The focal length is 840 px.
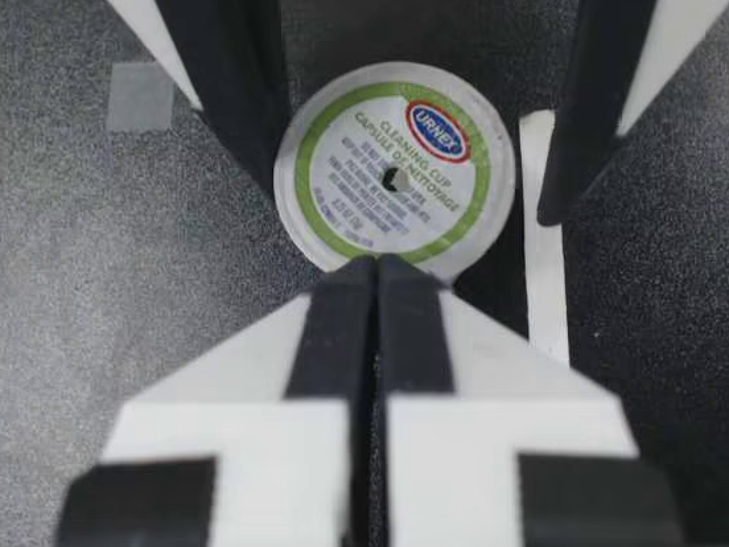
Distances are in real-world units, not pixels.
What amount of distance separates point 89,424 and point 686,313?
14.6 centimetres

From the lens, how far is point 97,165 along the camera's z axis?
0.225 m

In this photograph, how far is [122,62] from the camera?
0.766ft

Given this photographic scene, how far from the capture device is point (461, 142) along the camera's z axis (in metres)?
0.145

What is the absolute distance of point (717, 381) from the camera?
0.194m

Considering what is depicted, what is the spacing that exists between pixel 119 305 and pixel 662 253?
13.5 centimetres

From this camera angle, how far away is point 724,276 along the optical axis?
20.0 centimetres

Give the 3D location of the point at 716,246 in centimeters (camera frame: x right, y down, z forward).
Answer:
(8.5, -0.7, 20.3)

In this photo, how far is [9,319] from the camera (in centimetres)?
21.5

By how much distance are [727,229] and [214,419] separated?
0.168 metres

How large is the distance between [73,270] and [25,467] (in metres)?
0.050

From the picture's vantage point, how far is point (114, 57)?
0.234 m

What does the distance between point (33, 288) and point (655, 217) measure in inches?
6.22

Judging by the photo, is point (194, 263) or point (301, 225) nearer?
point (301, 225)

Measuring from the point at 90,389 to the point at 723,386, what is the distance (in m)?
0.151

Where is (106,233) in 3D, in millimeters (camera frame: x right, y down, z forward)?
(-67, -10, 219)

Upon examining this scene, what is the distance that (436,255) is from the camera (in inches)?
5.54

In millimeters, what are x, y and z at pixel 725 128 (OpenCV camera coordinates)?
(90, -36, 211)

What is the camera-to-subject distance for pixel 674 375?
0.195 meters

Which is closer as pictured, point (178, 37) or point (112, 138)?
point (178, 37)
